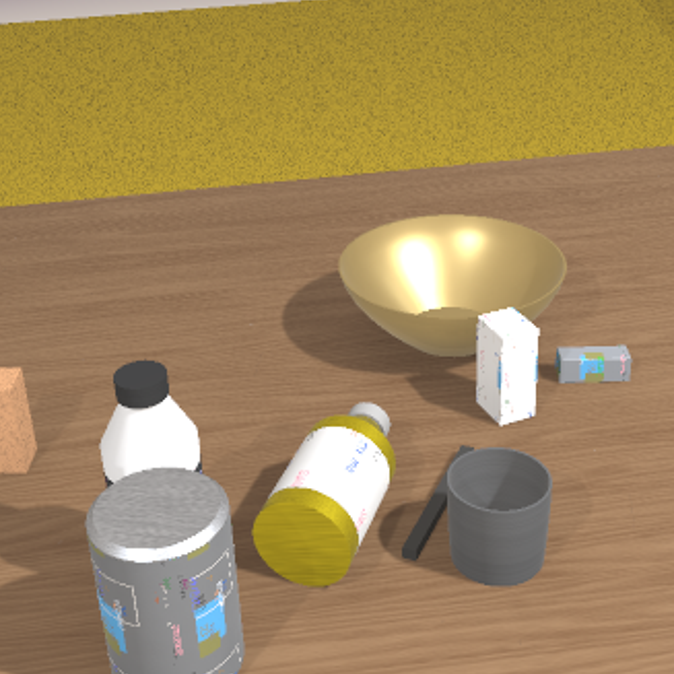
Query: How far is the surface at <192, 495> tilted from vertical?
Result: 90 degrees
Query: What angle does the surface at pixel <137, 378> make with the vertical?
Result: 89 degrees
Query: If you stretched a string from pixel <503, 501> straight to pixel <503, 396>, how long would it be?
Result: 4 inches
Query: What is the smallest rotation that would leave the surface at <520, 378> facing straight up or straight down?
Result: 90 degrees
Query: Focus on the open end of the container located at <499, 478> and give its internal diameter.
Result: 2 inches
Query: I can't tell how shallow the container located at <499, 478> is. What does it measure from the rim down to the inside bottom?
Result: 2 inches
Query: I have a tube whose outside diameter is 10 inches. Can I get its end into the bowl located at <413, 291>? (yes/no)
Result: No
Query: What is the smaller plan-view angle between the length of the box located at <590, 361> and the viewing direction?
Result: 88 degrees
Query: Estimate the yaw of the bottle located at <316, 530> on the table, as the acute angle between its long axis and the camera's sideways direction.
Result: 71 degrees
